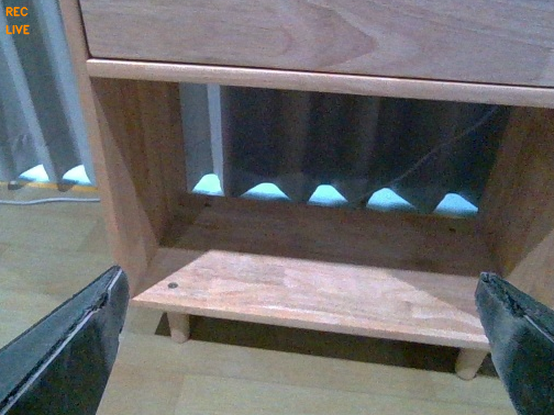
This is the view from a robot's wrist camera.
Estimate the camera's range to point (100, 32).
Approximately 38.0 centimeters.
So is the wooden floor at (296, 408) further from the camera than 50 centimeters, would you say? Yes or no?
Yes.
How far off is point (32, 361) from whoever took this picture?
Approximately 6.9 centimeters.
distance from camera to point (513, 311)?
Approximately 9.1 centimeters.
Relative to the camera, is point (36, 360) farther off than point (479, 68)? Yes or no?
No.
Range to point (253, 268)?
Approximately 67.3 centimeters.
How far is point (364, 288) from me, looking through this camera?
Approximately 64.7 centimeters.
